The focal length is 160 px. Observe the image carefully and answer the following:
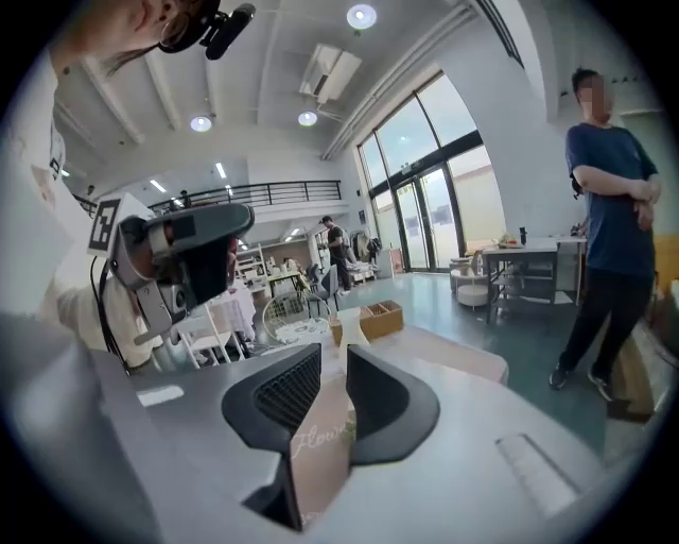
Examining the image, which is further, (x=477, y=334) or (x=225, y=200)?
(x=225, y=200)

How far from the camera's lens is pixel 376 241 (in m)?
4.443

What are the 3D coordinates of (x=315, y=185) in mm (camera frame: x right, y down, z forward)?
(-786, -2871, 5213)

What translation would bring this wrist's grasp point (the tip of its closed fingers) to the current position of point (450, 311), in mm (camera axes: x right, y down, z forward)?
(1415, 504, 1623)

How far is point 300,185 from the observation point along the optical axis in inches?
197.06

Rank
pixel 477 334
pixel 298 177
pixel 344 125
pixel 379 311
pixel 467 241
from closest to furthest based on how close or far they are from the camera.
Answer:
pixel 379 311 < pixel 477 334 < pixel 467 241 < pixel 344 125 < pixel 298 177

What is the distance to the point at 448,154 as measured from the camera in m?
2.384

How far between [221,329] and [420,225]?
422.9cm

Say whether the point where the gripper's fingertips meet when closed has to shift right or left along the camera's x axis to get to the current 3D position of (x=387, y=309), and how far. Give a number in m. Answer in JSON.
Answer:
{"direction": "right", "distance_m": 0.229}

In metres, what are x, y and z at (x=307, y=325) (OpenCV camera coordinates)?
(-0.251, 0.471, 1.239)

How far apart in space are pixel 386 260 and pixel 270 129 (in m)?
5.859

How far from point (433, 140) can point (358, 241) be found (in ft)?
10.648

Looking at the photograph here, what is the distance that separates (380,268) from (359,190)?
2497 millimetres

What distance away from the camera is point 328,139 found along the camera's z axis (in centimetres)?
514.9

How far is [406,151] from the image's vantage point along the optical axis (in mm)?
3235

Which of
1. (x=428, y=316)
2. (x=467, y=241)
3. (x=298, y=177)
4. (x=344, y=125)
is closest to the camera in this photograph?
(x=428, y=316)

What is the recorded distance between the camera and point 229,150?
391.3 centimetres

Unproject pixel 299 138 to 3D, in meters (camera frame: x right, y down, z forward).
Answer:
(-1.378, -4.628, 4.757)

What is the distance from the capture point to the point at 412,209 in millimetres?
3665

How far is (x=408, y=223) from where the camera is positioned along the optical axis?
3863 mm

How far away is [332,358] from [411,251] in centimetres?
406.4

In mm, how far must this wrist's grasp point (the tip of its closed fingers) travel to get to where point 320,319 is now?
1258

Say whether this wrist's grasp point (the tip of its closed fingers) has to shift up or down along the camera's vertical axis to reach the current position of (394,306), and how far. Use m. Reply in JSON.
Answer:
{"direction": "down", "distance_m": 0.117}

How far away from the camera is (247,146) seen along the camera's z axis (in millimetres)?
4125

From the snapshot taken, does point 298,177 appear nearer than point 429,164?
No

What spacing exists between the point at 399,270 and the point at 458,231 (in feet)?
5.962

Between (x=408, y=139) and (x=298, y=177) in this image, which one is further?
(x=298, y=177)
